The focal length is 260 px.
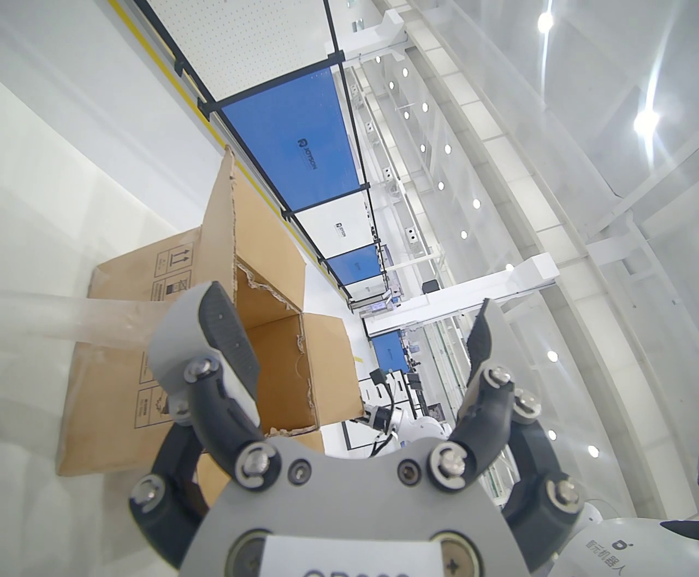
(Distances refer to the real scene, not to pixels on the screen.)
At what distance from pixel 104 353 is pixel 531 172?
595.8 centimetres

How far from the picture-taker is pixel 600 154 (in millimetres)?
3412

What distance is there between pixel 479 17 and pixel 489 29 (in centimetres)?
40.1

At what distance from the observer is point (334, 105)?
2119 mm

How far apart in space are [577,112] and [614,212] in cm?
154.9

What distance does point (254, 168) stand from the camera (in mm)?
2502

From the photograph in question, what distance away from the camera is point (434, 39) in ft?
18.393

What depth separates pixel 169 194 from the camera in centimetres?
133.5

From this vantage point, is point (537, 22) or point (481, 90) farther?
point (481, 90)

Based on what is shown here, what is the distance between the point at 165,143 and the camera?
1.414m

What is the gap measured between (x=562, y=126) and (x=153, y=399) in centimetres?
559.6

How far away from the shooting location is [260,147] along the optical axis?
231.5cm

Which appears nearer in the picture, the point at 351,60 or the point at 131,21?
the point at 131,21

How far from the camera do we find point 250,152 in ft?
7.671

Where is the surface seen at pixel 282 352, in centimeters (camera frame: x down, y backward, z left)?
(13.0, -52.6, 14.6)

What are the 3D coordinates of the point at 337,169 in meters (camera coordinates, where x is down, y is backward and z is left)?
(-1.247, -2.714, 0.185)

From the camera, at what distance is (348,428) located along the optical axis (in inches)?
115.11

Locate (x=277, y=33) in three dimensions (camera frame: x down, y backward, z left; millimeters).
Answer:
(-1676, -1608, 512)

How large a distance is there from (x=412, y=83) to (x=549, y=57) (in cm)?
371.7

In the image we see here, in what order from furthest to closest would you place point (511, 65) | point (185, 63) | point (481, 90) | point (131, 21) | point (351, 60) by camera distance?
point (351, 60)
point (481, 90)
point (511, 65)
point (185, 63)
point (131, 21)

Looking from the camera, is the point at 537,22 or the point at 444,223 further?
the point at 444,223

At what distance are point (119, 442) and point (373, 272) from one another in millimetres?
4602

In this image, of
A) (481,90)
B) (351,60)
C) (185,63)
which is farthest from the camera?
(351,60)
